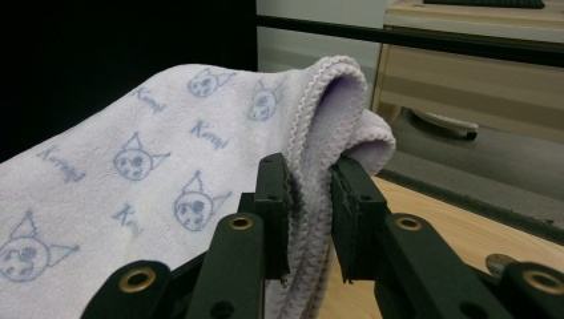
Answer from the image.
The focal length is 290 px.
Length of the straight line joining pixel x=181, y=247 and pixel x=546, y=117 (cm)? about 141.0 cm
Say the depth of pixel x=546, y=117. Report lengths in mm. about 1066 mm
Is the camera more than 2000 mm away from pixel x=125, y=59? no
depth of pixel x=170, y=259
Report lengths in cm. about 10.8 cm
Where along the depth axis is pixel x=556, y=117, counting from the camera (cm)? about 104.9 cm
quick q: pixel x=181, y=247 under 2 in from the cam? no
